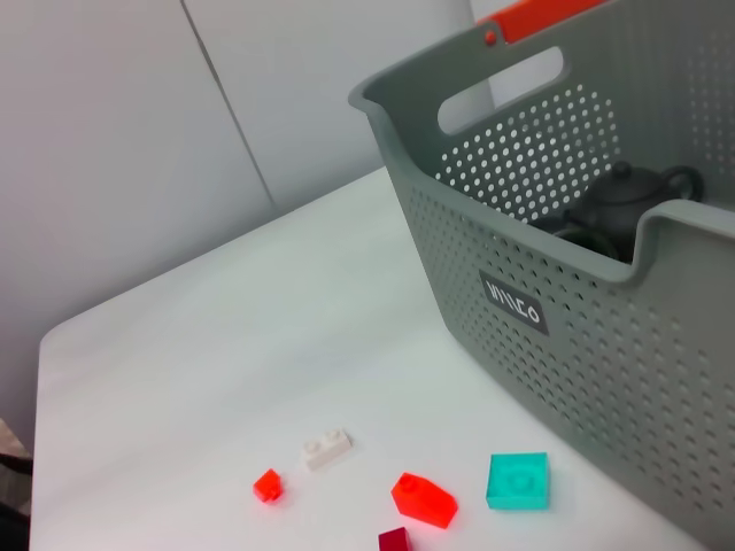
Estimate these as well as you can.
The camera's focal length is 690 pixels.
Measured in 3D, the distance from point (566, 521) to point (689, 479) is 82 mm.
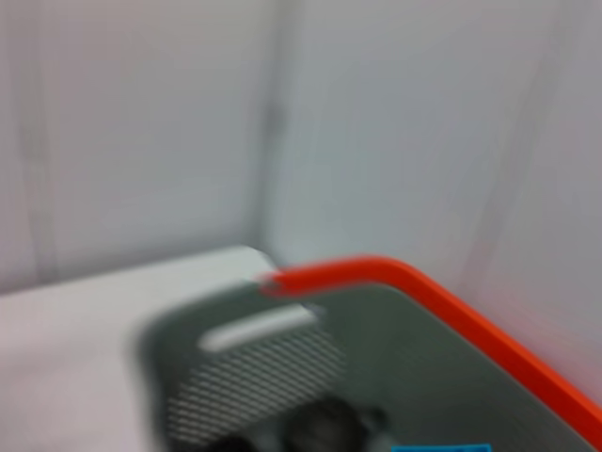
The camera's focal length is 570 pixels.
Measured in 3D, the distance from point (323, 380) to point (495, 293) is 188 mm.
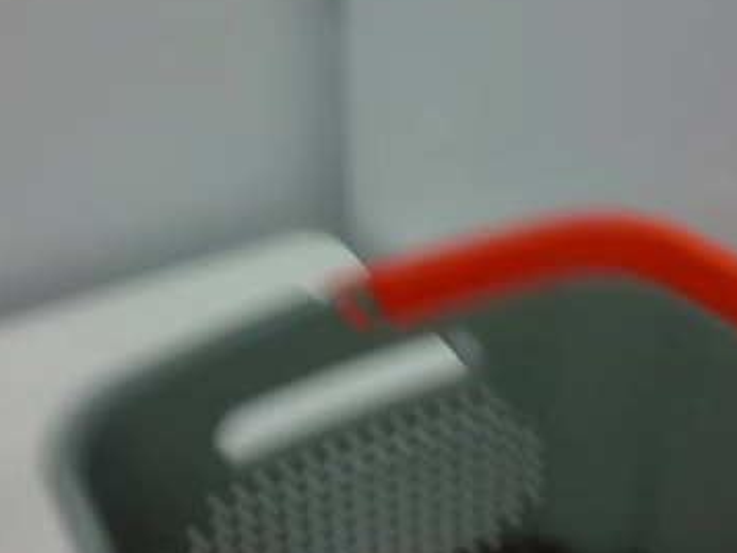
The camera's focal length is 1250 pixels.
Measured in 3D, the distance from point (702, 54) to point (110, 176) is 399 mm.
